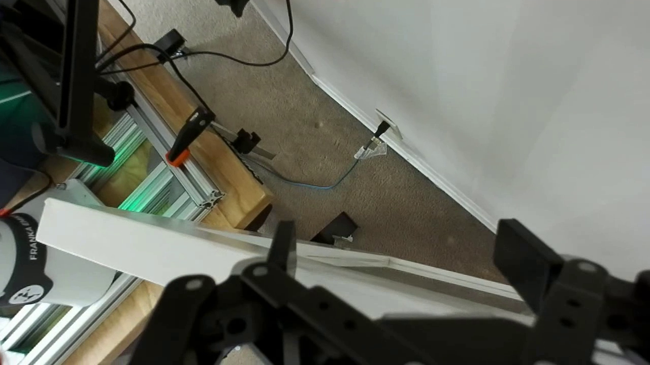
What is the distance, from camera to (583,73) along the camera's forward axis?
10.85 inches

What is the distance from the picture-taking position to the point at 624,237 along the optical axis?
1.540 ft

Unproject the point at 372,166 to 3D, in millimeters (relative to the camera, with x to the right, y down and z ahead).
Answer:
(161, -67, 1326)

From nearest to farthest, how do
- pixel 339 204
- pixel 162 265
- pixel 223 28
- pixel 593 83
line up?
pixel 162 265
pixel 593 83
pixel 339 204
pixel 223 28

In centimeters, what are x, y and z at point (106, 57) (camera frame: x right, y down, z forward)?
(-43.0, -24.9, 72.4)

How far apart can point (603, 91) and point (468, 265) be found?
0.973m

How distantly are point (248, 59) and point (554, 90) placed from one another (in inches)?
58.55

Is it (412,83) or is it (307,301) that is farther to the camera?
(412,83)

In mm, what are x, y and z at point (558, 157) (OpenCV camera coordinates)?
(264, -32, 427)

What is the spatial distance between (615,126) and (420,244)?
0.955 m

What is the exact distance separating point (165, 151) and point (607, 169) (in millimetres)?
606

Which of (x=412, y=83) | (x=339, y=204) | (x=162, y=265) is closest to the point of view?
(x=162, y=265)

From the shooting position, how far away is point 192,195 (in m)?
0.581

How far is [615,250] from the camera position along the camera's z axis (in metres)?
0.532

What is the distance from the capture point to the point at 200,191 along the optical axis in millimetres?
584

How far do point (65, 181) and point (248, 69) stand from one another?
1033mm

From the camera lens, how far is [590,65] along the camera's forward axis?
0.262m

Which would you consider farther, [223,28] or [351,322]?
[223,28]

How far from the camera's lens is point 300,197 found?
4.556ft

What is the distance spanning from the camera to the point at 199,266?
183mm

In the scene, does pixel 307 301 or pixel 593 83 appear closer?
pixel 307 301

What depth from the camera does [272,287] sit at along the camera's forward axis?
10.6 centimetres

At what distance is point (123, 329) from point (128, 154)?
0.308m
